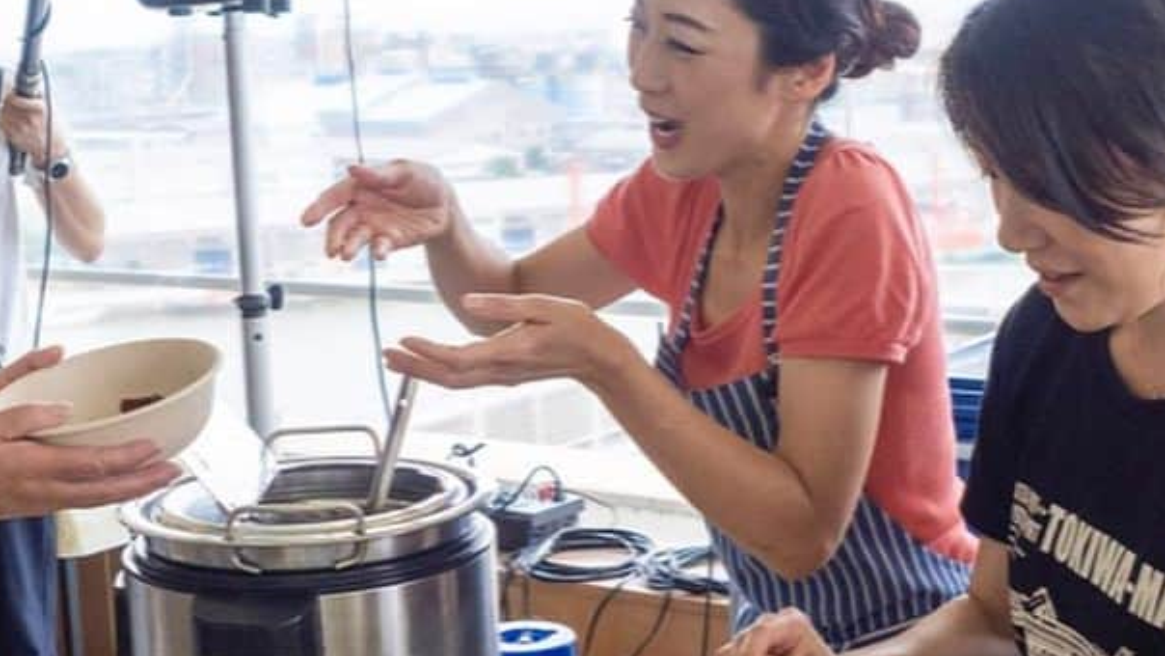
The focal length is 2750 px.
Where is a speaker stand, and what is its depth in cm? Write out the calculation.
Position in the image: (249, 238)
Edge pixels: (232, 4), (267, 437)
Size in pixels = sqrt((267 - 232)**2 + (437 - 4)**2) = 434 px
True size ~ 57.6 cm
Distance = focal length * true size / size in pixels = 2750 * 57.6 / 434 = 365.0 cm
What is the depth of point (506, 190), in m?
3.999
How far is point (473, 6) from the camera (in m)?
4.122
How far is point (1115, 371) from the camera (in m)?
2.060
